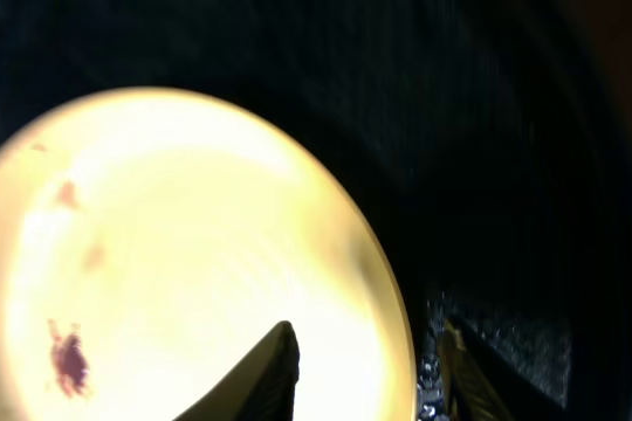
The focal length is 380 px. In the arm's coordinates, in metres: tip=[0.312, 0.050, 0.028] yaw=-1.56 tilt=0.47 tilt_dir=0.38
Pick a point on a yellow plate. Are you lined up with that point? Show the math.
Yellow plate: at (180, 235)
Spot straight below the gripper: (373, 320)
Gap right in the image ≈ -0.067 m
Gap up in the image ≈ 0.026 m
Image right, in the arm's axes = (cos(yaw), sin(yaw)) = (cos(-1.56), sin(-1.56)) = (0.011, -1.000)
Image up, in the arm's axes = (-sin(yaw), cos(yaw)) = (1.000, 0.011)
Move = gap right × image right + gap up × image up = -0.067 × (0.011, -1.000) + 0.026 × (1.000, 0.011) = (0.025, 0.067) m
Goal = tip + move = (0.312, 0.050) + (0.025, 0.067) = (0.337, 0.117) m
Distance to move = √(0.025² + 0.067²) = 0.072 m
Lined up (within 0.02 m)? 0.072 ≥ 0.02, so no
